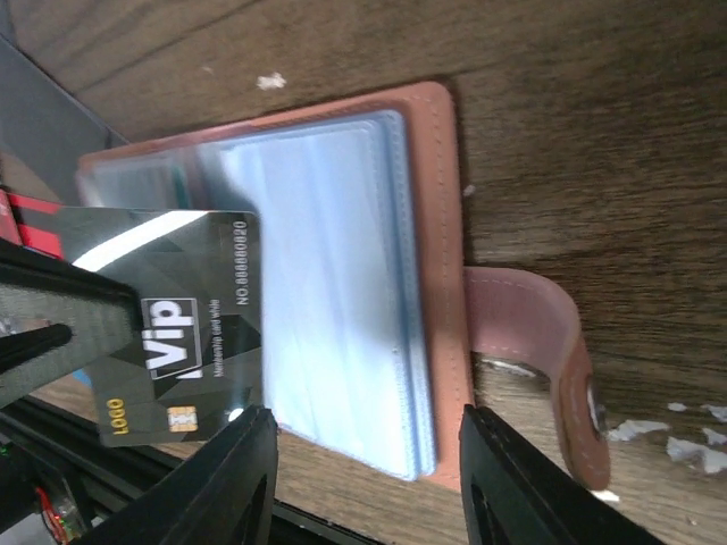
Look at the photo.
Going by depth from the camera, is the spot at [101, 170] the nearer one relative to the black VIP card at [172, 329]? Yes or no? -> No
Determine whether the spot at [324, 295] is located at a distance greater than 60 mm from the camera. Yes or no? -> Yes
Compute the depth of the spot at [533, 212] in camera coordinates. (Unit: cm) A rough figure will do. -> 9 cm
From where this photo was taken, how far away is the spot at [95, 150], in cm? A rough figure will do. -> 18 cm
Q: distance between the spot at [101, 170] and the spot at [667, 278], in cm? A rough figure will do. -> 17 cm
